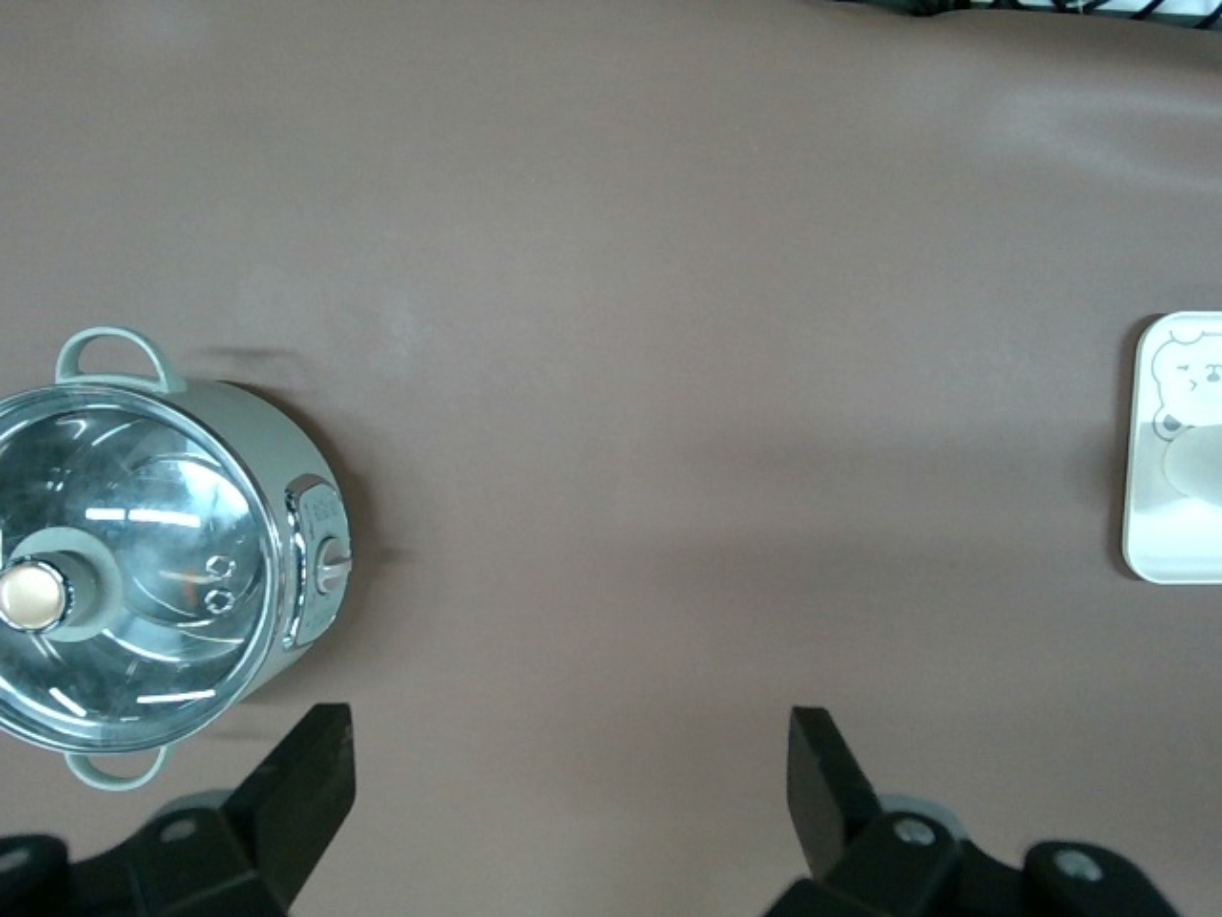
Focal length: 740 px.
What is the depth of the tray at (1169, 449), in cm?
60.5
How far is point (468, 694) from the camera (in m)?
0.615
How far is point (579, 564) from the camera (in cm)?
60.7
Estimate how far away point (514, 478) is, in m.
0.600
